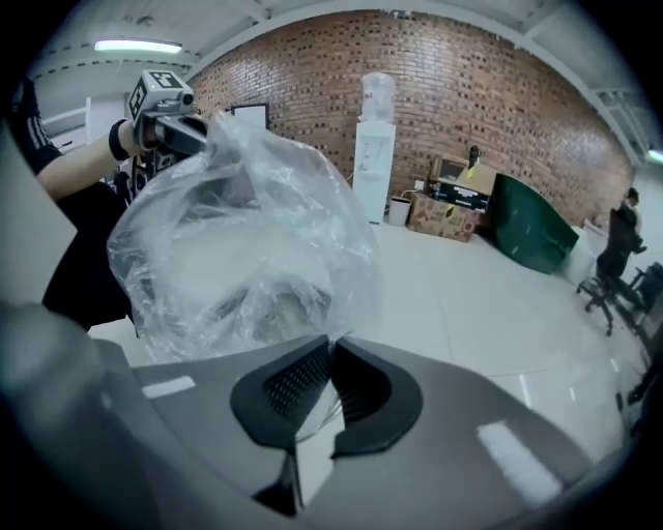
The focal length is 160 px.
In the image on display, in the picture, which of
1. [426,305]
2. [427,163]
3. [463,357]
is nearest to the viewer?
[463,357]

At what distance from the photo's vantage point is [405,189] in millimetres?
1525

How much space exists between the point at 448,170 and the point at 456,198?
0.245 m

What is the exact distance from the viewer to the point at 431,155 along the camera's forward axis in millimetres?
1254

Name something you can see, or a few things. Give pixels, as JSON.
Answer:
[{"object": "bag", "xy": [239, 239]}]

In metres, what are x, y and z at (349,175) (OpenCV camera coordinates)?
(0.200, -0.939, 1.627)

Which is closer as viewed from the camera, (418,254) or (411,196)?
(418,254)

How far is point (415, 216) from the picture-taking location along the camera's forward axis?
49.29 inches

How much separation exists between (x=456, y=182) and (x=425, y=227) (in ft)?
1.560

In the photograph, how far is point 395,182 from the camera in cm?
152.0

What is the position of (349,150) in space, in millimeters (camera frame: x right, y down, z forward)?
(192, -1170, 1483)

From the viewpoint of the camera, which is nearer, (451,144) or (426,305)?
(426,305)

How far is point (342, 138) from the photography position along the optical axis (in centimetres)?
143.0

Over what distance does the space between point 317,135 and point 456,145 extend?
147.6 cm

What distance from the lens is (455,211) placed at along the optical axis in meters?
1.112

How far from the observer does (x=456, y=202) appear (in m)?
1.085

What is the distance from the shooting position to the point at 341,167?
160.3 centimetres

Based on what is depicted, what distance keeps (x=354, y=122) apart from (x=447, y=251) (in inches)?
60.07
